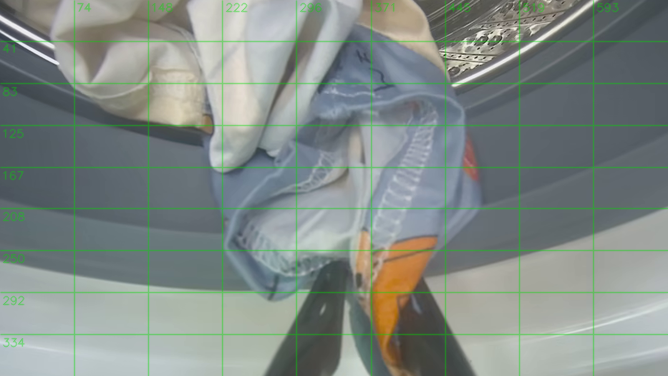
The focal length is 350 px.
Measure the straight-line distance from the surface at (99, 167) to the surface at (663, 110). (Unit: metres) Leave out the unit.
0.139

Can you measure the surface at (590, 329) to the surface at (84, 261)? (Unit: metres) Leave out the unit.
0.162

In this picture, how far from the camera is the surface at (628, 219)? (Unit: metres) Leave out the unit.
0.080

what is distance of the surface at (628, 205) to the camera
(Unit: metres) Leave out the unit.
0.075

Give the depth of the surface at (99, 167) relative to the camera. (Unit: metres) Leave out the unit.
0.105

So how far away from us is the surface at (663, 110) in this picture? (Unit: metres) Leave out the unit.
0.067

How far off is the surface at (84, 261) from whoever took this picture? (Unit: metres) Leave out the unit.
0.094

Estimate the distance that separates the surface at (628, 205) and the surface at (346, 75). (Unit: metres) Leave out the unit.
0.082

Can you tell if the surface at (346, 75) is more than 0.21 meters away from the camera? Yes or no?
no

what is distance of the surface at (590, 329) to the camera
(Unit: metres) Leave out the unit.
0.114

